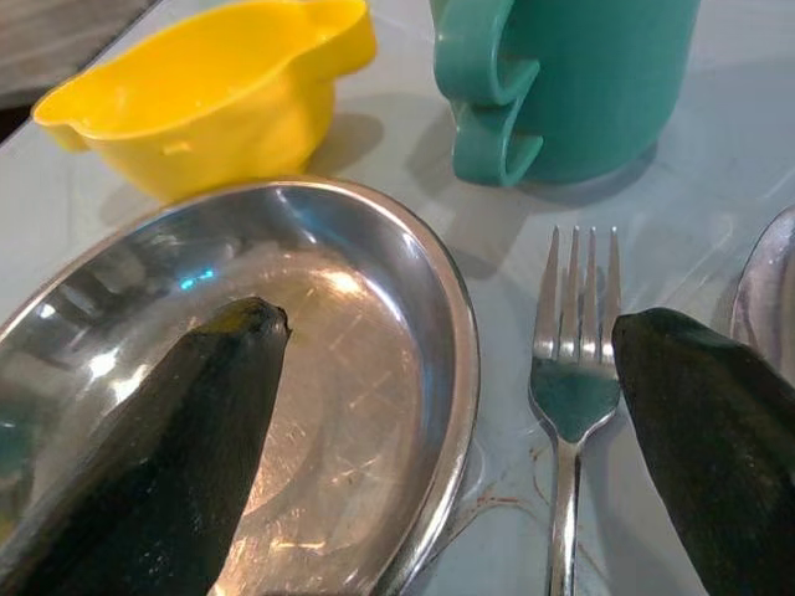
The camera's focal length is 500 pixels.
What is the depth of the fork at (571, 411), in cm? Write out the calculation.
Physical size ≈ 1.7 cm
Opposite edges: (540, 411), (614, 411)
Apparent size = 614 - 540 = 74 px
Depth = focal length · physical size / apparent size = 500 · 1.7 / 74 = 11.5 cm
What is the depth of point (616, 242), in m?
0.155
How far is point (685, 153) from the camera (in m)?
0.176
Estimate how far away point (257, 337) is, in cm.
8.4
